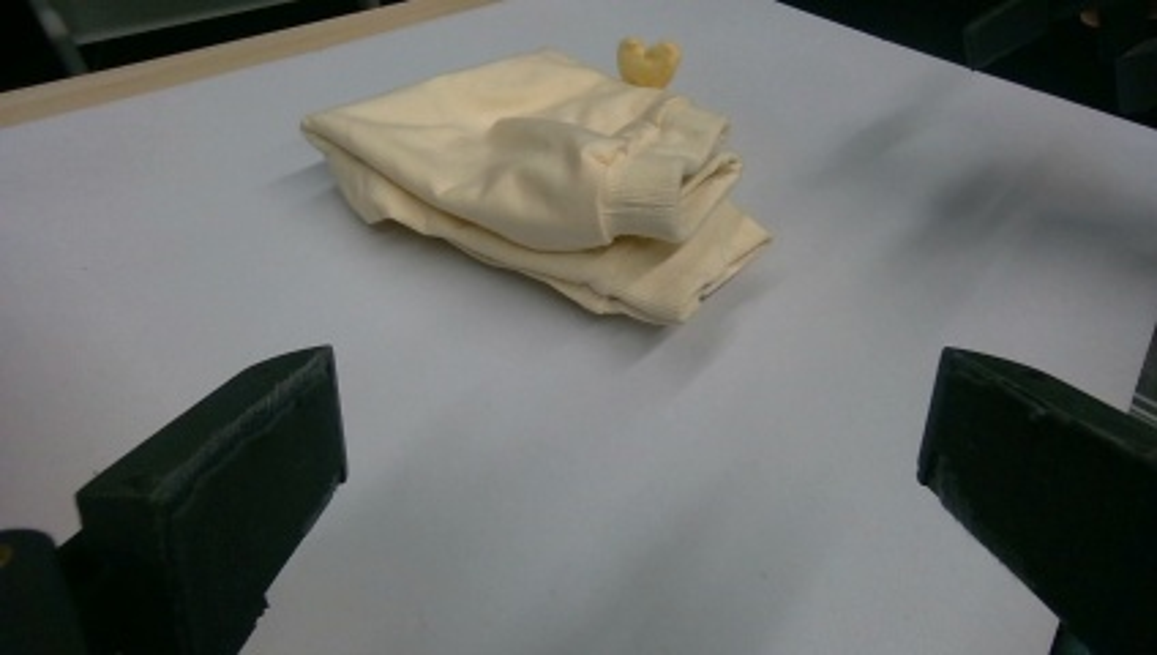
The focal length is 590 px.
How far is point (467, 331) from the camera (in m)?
0.252
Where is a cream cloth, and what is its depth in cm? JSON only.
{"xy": [555, 167], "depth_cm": 22.5}
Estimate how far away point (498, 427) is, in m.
0.221
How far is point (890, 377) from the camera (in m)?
0.253
